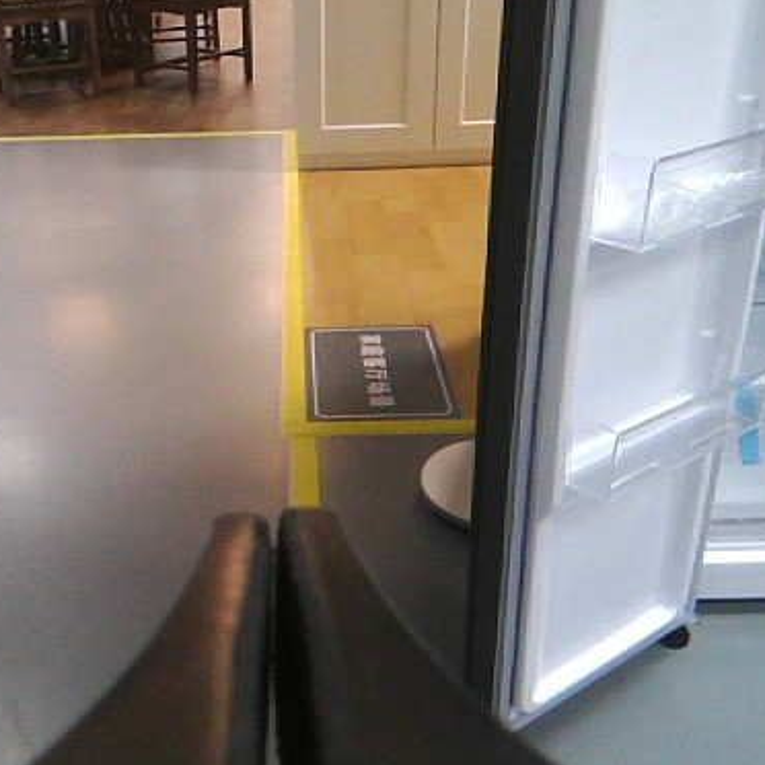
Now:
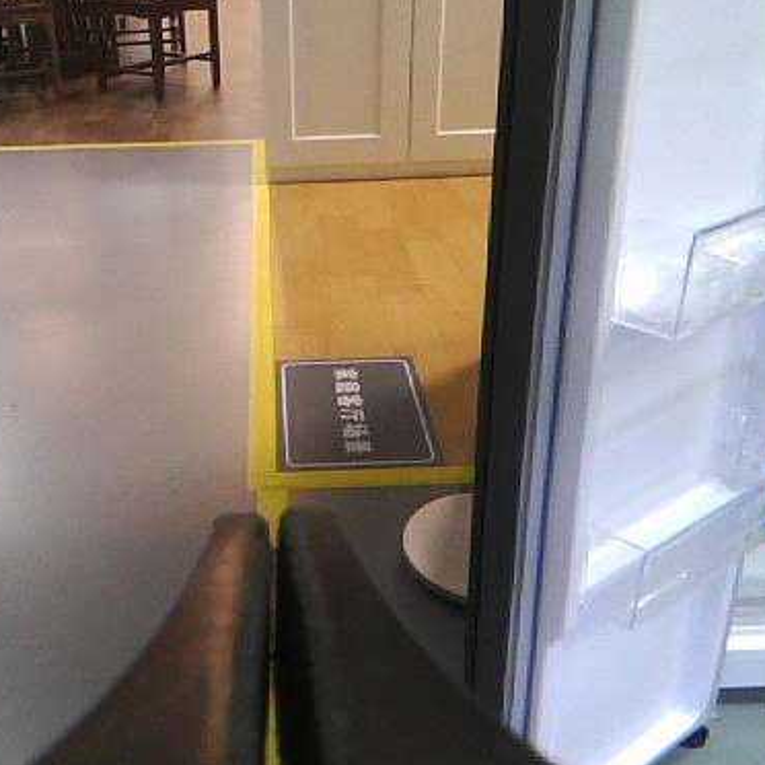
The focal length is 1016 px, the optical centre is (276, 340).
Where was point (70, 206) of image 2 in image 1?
[111, 190]
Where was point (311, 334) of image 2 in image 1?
[338, 304]
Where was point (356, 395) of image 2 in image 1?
[380, 358]
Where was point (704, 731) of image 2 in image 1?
[684, 632]
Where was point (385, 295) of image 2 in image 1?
[408, 270]
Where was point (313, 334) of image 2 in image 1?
[340, 304]
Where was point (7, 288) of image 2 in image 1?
[54, 263]
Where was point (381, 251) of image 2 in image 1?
[405, 232]
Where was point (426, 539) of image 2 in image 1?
[441, 477]
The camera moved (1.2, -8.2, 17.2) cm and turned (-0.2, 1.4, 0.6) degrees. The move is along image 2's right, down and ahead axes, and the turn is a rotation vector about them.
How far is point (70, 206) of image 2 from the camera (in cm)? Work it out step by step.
In image 1: (111, 190)
Lens distortion: small
Without the rotation = (111, 190) rotated by (0.2, -1.4, -0.6) degrees = (84, 188)
Shift in y = 188 - 206 = -18 px
Pixels from centre = 188 - 340 = -152 px
Depth = (focal length * move down - pixels from centre * move ahead) / shift = (1016 * (-8.2) - (-152) * 17.2) / (-18) = (-8331.2 - (-2614.4)) / (-18) = -5716.8 / (-18) = 317.6 cm
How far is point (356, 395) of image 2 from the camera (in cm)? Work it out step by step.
In image 1: (380, 358)
Lens distortion: small
Without the rotation = (380, 358) rotated by (0.2, -1.4, -0.6) degrees = (355, 353)
Shift in y = 353 - 395 = -42 px
Pixels from centre = 353 - 340 = 13 px
Depth = (focal length * move down - pixels from centre * move ahead) / shift = (1016 * (-8.2) - 13 * 17.2) / (-42) = (-8331.2 - 223.6) / (-42) = -8554.8 / (-42) = 203.7 cm
